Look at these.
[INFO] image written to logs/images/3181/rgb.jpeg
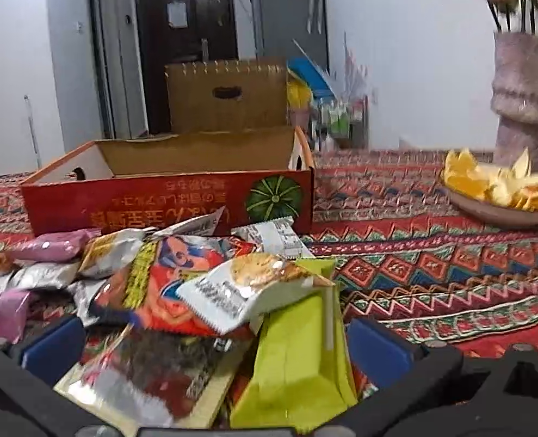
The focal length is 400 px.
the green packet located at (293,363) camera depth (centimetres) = 19
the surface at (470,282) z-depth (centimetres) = 31
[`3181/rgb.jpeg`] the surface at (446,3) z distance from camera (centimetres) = 101
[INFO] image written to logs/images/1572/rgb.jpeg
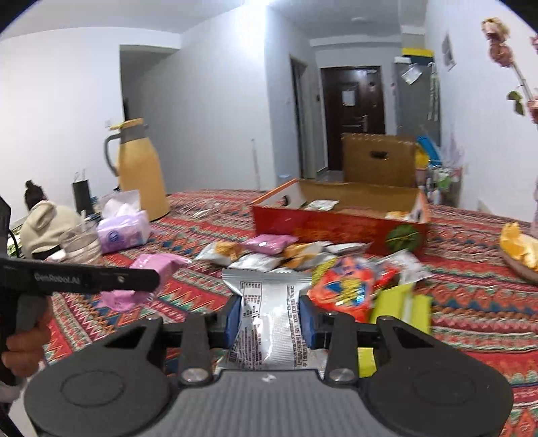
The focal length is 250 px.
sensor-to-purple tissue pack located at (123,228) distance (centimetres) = 49
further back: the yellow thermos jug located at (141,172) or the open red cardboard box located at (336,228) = yellow thermos jug
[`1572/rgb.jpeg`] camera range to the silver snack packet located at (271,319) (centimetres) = 12
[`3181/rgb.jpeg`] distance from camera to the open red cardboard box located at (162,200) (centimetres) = 40
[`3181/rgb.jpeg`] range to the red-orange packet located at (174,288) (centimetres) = 25
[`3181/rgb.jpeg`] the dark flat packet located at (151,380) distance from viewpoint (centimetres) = 21
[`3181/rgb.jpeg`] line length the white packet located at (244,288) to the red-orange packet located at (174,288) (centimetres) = 5
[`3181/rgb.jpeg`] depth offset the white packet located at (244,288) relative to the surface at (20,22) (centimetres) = -200
